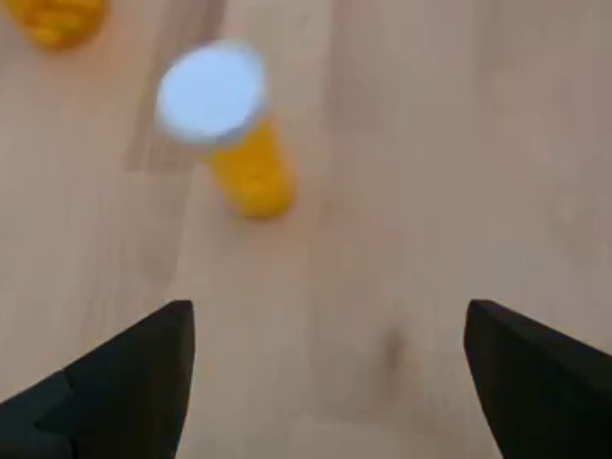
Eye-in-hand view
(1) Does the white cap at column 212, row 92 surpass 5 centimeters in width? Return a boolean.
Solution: False
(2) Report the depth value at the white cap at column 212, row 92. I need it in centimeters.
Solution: 13.3 centimeters.
